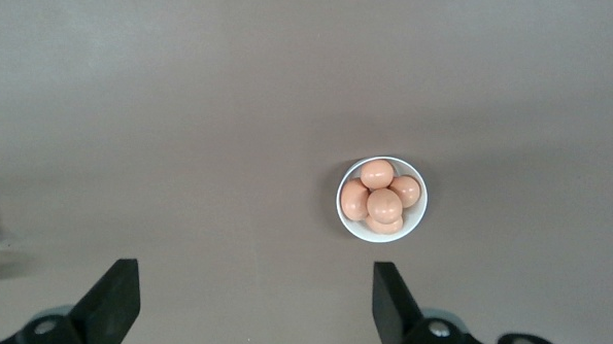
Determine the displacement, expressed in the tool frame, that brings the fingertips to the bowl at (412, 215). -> right 18.4 centimetres, down 10.3 centimetres and forward 35.6 centimetres
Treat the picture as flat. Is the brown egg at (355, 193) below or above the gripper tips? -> above
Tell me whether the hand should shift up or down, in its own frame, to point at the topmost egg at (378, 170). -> down
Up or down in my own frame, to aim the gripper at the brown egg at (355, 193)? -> down
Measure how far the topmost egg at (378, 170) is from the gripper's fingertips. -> 37.2 centimetres
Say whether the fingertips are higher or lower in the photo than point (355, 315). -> higher
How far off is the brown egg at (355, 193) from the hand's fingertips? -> 37.6 centimetres
